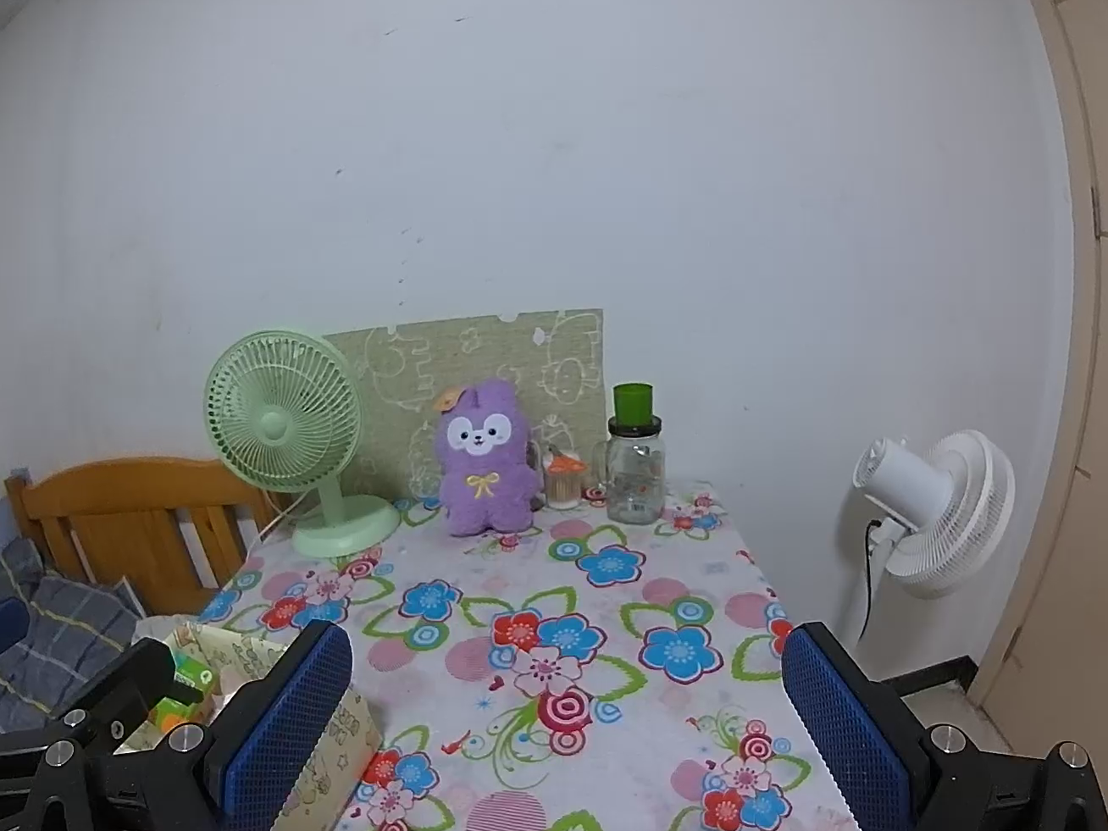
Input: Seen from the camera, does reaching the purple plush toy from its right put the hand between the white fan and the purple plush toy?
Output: yes
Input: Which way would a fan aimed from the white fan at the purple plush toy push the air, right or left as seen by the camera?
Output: left
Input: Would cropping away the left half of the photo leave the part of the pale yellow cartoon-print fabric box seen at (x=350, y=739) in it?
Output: no
